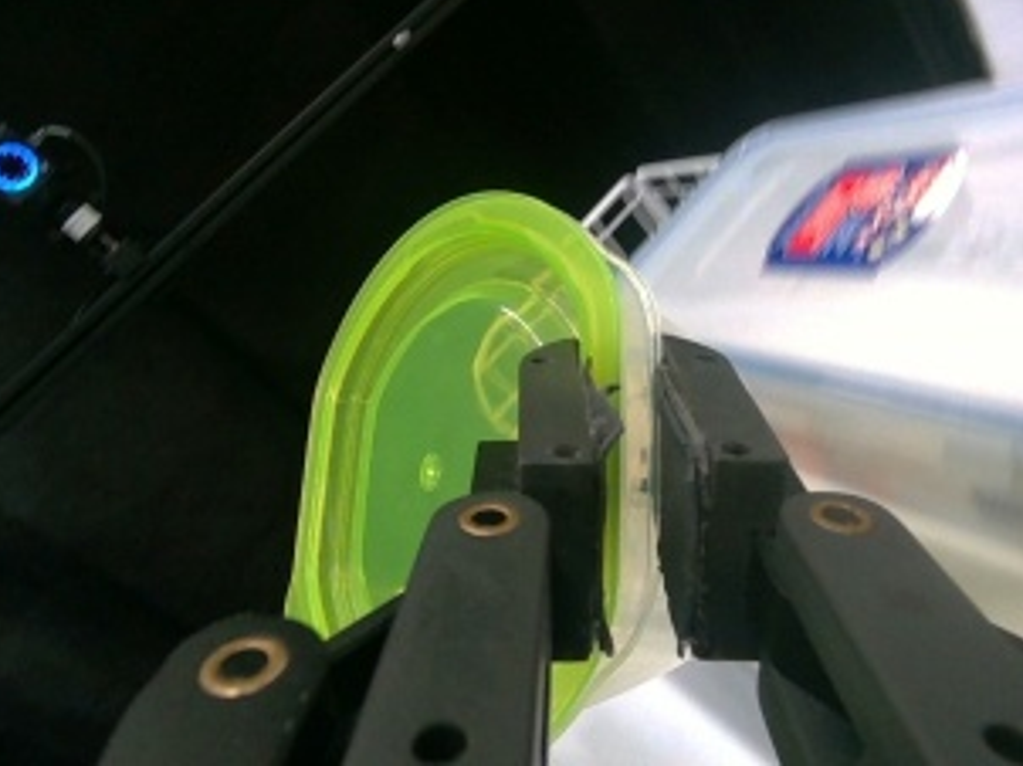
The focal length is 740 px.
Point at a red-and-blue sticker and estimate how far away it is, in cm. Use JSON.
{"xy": [875, 201], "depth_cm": 21.6}
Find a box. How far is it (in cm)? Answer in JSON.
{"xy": [967, 262], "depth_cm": 17.7}
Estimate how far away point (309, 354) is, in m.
1.214
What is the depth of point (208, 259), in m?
1.107
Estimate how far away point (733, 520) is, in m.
0.083
